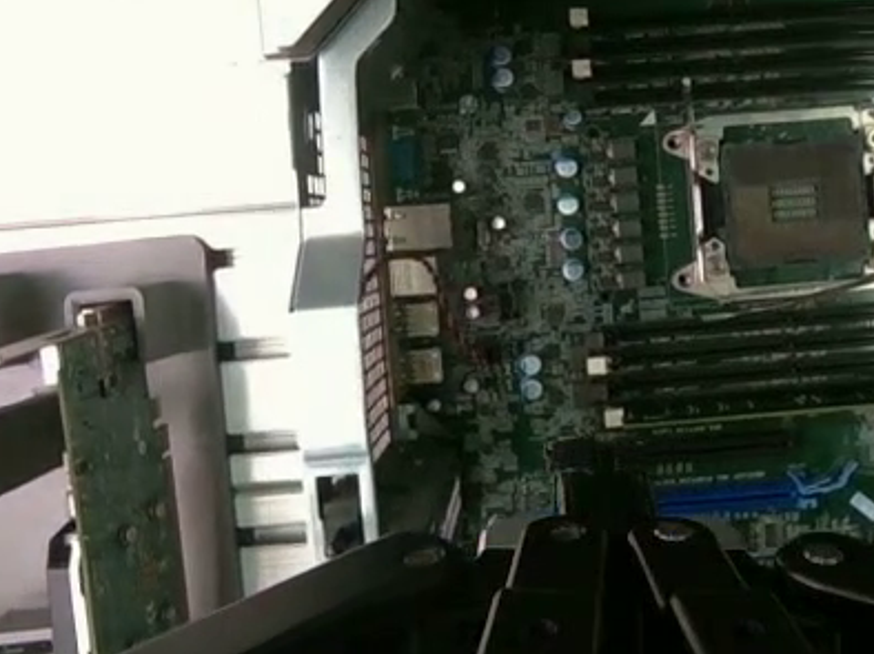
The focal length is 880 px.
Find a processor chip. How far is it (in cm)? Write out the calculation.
Location: (795, 193)
Edges: (723, 208), (865, 197)
Apparent size = √((865 - 723)² + (208 - 197)²) = 142 px
Physical size ≈ 5.8 cm
Distance from the camera = focal length · physical size / apparent size = 880 · 5.8 / 142 = 35.9 cm
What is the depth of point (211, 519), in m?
0.366
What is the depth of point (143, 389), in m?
0.333
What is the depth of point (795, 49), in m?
0.357
